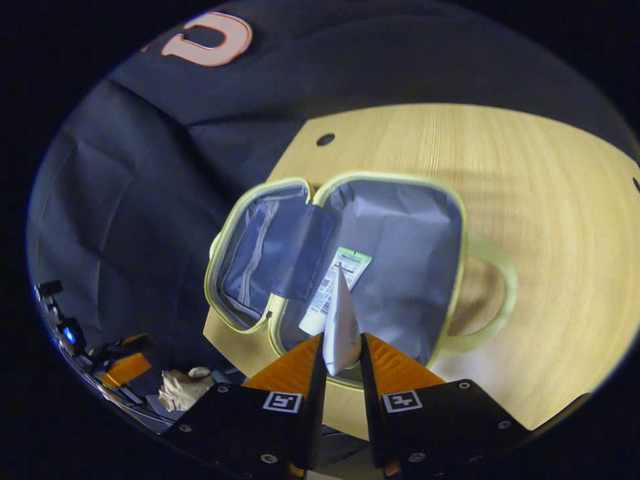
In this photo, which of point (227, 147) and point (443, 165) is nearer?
point (443, 165)

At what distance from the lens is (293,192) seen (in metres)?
0.40

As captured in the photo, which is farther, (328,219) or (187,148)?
(187,148)

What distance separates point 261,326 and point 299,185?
10.90 inches

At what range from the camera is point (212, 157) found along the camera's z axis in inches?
28.52

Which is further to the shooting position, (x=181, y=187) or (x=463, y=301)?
(x=181, y=187)

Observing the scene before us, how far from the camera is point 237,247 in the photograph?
0.42 m

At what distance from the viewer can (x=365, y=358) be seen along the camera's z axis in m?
0.11

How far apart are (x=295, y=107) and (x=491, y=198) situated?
0.55m

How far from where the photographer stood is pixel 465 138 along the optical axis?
299mm

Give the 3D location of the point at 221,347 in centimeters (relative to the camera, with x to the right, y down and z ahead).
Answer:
(-23.1, 27.3, 39.3)

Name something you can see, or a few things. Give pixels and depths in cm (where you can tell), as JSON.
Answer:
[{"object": "wooden table", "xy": [551, 200]}, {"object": "small yellow-trimmed suitcase", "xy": [377, 227], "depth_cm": 32.2}, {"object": "green label", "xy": [326, 287], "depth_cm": 29.6}]

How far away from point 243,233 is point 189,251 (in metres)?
0.56

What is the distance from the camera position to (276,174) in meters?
0.56

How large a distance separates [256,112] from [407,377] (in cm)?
73.5

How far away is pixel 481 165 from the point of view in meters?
0.27

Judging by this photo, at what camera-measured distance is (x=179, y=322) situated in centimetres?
73.3

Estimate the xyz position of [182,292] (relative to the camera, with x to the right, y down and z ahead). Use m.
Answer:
(-0.608, 0.250, 0.768)
